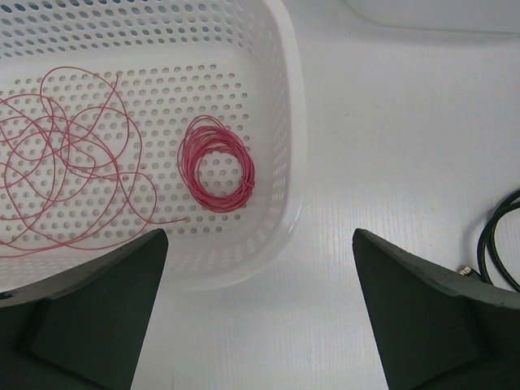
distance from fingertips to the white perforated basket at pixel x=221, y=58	23 cm
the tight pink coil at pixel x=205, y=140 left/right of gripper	left
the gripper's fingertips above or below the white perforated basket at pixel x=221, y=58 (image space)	below
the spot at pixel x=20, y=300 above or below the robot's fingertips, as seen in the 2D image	below
